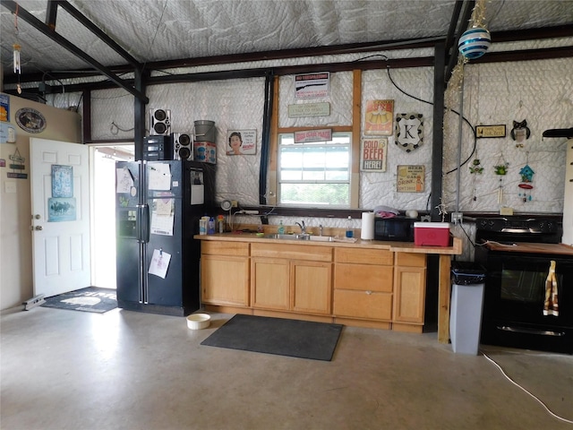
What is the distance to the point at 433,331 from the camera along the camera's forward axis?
3637 millimetres

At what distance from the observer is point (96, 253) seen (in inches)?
208

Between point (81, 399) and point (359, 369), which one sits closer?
point (81, 399)

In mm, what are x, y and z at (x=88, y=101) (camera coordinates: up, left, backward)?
(1663, 2912, -5129)

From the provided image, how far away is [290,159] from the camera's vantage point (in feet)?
14.5

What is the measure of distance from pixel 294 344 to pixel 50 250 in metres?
3.53

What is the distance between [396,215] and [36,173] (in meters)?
4.46

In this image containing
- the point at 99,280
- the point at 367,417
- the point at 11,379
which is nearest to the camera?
the point at 367,417

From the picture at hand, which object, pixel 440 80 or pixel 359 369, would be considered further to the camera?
pixel 440 80

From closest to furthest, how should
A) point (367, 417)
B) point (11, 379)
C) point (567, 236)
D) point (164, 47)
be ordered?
point (367, 417) → point (11, 379) → point (567, 236) → point (164, 47)

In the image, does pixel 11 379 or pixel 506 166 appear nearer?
pixel 11 379

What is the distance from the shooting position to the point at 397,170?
4074mm

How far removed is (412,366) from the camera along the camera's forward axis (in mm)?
2896

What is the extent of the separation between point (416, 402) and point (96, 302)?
3.95m

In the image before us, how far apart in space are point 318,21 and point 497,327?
3.48m

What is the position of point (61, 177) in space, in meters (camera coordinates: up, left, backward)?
(0.50, 3.05, -4.73)

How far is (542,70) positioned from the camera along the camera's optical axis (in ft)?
12.1

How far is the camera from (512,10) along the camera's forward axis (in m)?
3.29

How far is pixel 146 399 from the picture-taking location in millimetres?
2420

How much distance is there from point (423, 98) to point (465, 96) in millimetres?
442

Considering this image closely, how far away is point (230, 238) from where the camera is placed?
4.00 metres

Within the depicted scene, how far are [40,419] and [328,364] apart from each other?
203 cm

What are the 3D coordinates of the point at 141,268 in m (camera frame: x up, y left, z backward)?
(-0.64, 1.73, -4.17)
